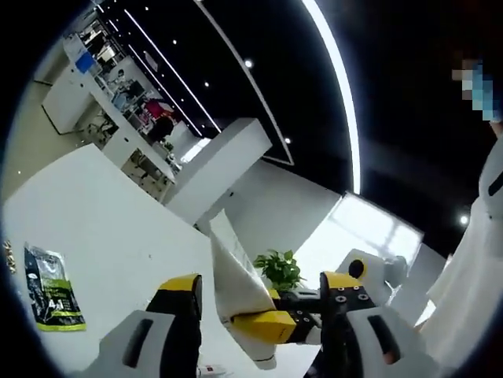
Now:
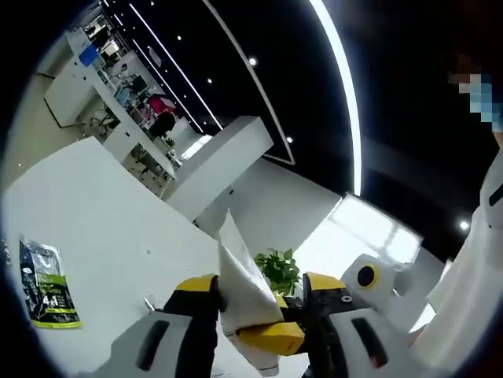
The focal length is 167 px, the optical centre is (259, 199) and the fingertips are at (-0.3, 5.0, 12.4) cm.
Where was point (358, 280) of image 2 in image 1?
[350, 273]
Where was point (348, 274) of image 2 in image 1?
[341, 268]
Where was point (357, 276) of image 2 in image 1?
[348, 270]
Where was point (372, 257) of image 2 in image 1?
[364, 254]
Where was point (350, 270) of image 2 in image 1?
[343, 265]
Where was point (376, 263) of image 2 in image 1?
[365, 256]
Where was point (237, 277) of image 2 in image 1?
[228, 267]
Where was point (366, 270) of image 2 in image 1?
[356, 263]
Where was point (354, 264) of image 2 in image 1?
[346, 258]
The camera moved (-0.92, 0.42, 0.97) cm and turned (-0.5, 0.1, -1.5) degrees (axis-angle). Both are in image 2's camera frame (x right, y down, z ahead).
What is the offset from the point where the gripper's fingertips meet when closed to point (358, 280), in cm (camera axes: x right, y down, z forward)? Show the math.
In image 1: (350, 273)
Lens distortion: too large to triangulate
Estimated depth ~ 14.1 cm
Right of the camera ~ 10.8 cm
Down from the camera ~ 8.7 cm
Offset = (right, down, depth) - fingertips = (10.8, 8.7, 14.1) - (-0.3, 5.0, 12.4) = (11.1, 3.7, 1.7) cm
Between the fingers? no
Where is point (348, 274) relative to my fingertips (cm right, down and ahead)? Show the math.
In image 1: (341, 268)
Lens distortion: too large to triangulate
Estimated depth ~ 15.8 cm
Right of the camera ~ 10.3 cm
Down from the camera ~ 8.6 cm
Offset = (right, down, depth) - fingertips = (10.3, 8.6, 15.8) - (-0.3, 5.0, 12.4) = (10.6, 3.6, 3.4) cm
Between the fingers? no
